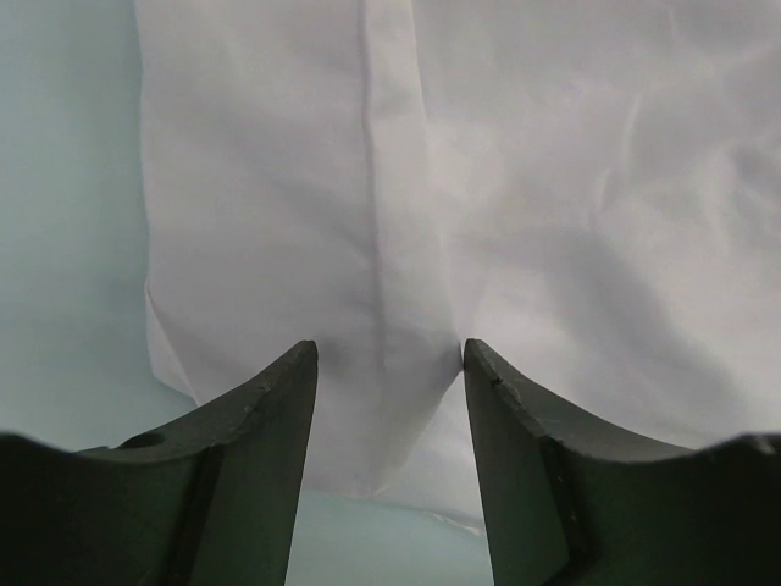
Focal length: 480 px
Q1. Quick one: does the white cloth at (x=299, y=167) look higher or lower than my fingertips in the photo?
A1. higher

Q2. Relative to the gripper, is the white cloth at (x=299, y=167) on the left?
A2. yep

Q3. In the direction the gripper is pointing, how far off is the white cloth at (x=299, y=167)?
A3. approx. 0.05m

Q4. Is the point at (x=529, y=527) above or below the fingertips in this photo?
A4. below

